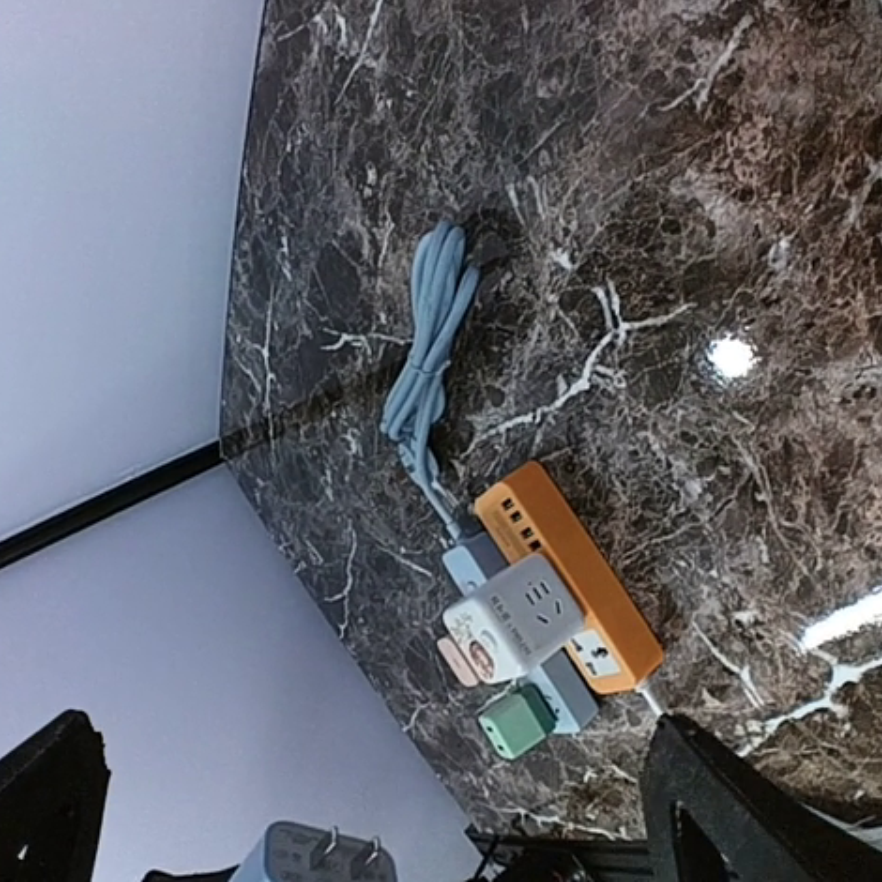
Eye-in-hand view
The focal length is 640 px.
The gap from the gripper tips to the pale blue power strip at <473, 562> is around 37cm.
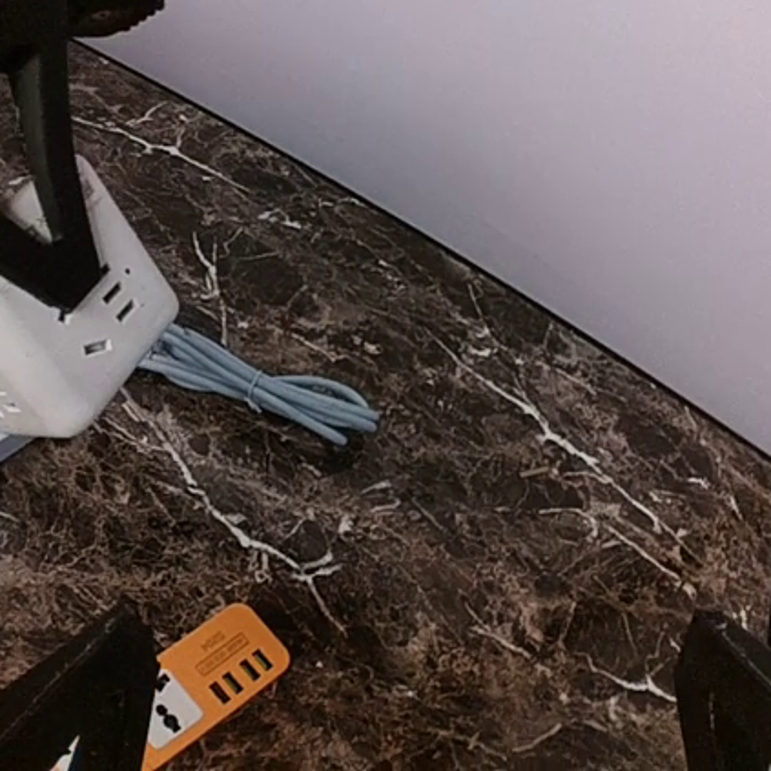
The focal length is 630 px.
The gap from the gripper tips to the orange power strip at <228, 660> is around 26cm.
